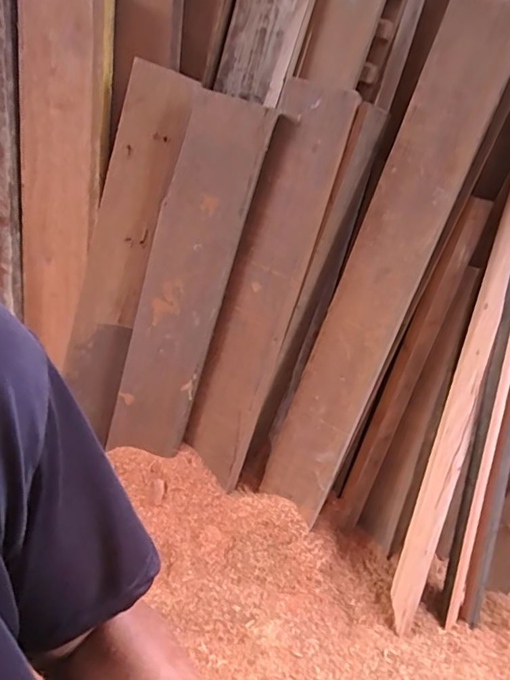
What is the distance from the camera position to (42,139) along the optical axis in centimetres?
79.6

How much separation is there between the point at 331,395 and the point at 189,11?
688 millimetres

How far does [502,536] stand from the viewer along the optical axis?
87.8 centimetres

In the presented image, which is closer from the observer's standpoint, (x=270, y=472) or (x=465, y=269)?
(x=465, y=269)

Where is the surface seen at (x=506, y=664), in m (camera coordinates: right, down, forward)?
(0.395, 0.507, 0.778)

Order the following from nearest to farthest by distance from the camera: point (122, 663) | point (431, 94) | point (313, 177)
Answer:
point (122, 663), point (431, 94), point (313, 177)

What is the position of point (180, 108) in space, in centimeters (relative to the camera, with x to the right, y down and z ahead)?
(-11.3, -35.4, 75.8)

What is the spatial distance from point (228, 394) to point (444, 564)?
50.9 cm

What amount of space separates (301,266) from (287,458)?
337mm

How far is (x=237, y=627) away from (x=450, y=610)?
390 millimetres

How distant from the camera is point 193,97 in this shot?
29.70 inches

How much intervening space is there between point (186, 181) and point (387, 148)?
0.31m

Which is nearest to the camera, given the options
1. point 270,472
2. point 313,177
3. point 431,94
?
point 431,94

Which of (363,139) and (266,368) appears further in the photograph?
(266,368)

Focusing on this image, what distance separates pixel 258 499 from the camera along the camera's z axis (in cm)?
88.0

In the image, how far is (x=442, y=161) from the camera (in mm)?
687

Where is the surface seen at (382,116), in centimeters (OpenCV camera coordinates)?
(18.1, -31.7, 70.2)

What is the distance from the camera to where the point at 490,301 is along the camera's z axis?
735mm

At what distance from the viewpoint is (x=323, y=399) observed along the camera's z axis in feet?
2.70

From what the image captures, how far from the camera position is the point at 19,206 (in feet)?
2.73

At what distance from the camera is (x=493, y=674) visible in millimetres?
758

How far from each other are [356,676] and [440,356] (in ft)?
1.60
